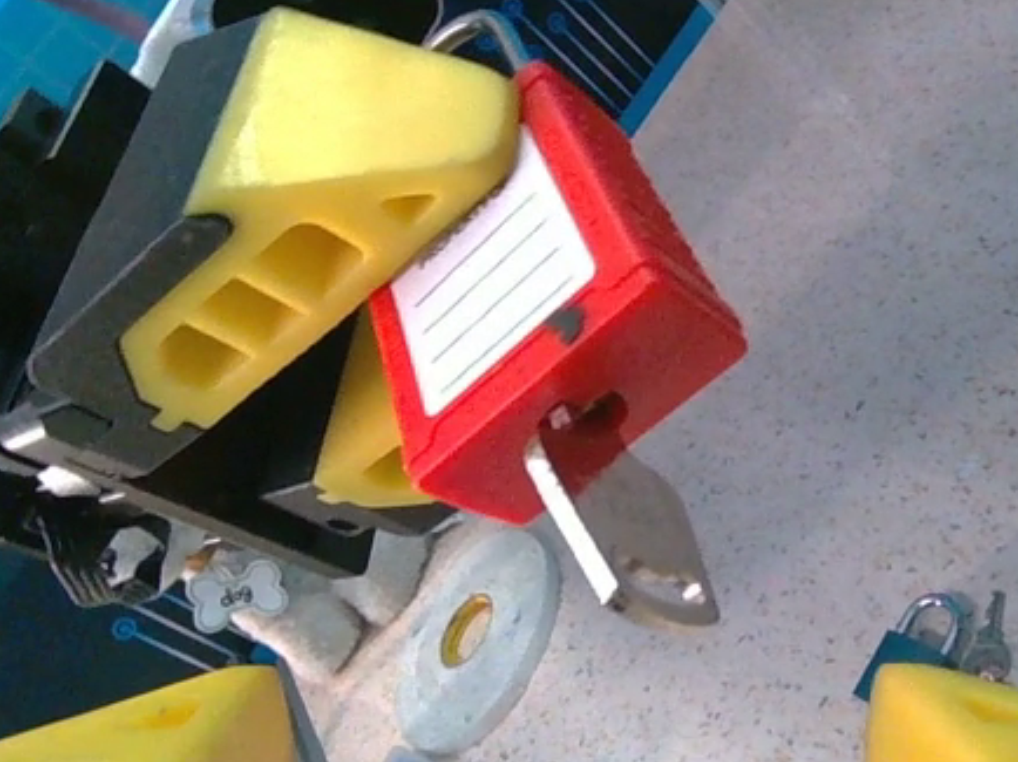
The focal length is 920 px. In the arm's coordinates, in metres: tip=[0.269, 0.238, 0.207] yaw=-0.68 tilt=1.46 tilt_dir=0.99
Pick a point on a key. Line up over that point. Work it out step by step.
Key: at (636, 545)
Going straight down, the gripper lands: below the image
Offset right in the image ≈ 0.015 m
Offset up in the image ≈ 0.011 m
Image right, in the arm's axes = (cos(yaw), sin(yaw)) = (cos(-0.68), sin(-0.68)) = (0.778, -0.629)
Image up, in the arm's axes = (-sin(yaw), cos(yaw)) = (0.629, 0.778)
Move = offset right × image right + offset up × image up = 0.015 × (0.778, -0.629) + 0.011 × (0.629, 0.778) = (0.019, -0.001) m
Target = tip + move = (0.269, 0.238) + (0.019, -0.001) = (0.288, 0.237) m
Length of the move = √(0.019² + (-0.001)²) = 0.019 m
Already lined up (within 0.02 m)? 0.019 < 0.02, so yes
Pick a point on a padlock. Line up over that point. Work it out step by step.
Padlock: at (561, 305)
Going straight down, the gripper lands: below the image
Offset right in the image ≈ 0.021 m
Offset up in the image ≈ 0.028 m
Image right, in the arm's axes = (cos(yaw), sin(yaw)) = (cos(-0.68), sin(-0.68)) = (0.778, -0.629)
Image up, in the arm's axes = (-sin(yaw), cos(yaw)) = (0.629, 0.778)
Move = offset right × image right + offset up × image up = 0.021 × (0.778, -0.629) + 0.028 × (0.629, 0.778) = (0.034, 0.009) m
Target = tip + move = (0.269, 0.238) + (0.034, 0.009) = (0.303, 0.247) m
Length of the move = √(0.034² + 0.009²) = 0.035 m
Already lined up (within 0.02 m)? 0.035 ≥ 0.02, so no
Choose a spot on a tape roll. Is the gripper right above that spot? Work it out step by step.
Tape roll: at (467, 634)
Going straight down, the gripper lands: below the image
Offset right in the image ≈ -0.263 m
Offset up in the image ≈ 0.272 m
Image right, in the arm's axes = (cos(yaw), sin(yaw)) = (cos(-0.68), sin(-0.68)) = (0.778, -0.629)
Image up, in the arm's axes = (-sin(yaw), cos(yaw)) = (0.629, 0.778)
Move = offset right × image right + offset up × image up = -0.263 × (0.778, -0.629) + 0.272 × (0.629, 0.778) = (-0.034, 0.377) m
Target = tip + move = (0.269, 0.238) + (-0.034, 0.377) = (0.235, 0.615) m
Length of the move = √((-0.034)² + 0.377²) = 0.379 m
Lined up (within 0.02 m)? 0.379 ≥ 0.02, so no
